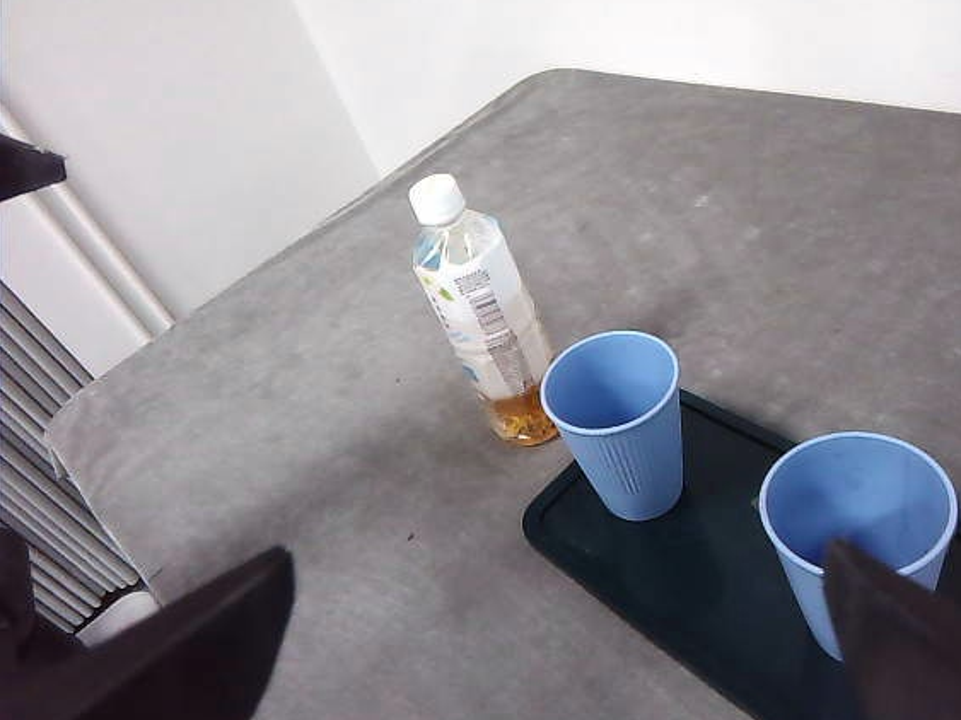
[INFO] the pale bottle at (480, 318) side relative to gripper (left/right): left
[INFO] forward reach from the jaw tips to the pale bottle at (480, 318): 36 cm
